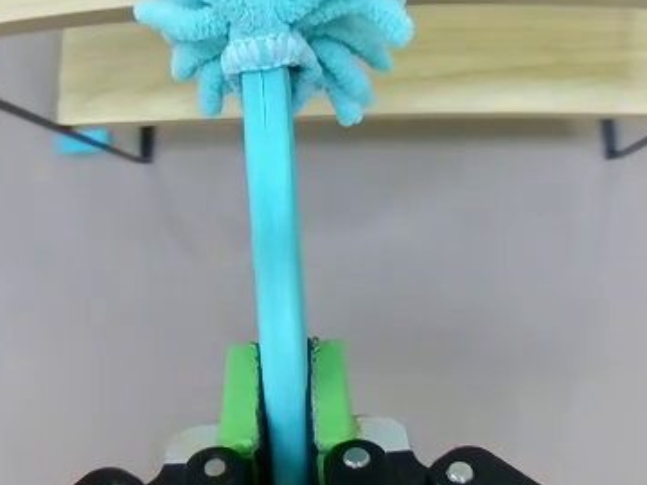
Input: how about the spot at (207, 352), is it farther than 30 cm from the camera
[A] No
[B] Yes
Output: B
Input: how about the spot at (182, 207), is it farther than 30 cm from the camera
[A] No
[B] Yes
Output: B
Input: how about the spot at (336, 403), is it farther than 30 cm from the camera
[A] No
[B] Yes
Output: A
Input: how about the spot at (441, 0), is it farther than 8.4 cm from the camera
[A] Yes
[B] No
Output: A
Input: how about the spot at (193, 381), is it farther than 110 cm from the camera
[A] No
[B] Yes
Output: A
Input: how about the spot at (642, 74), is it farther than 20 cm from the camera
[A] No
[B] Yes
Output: B
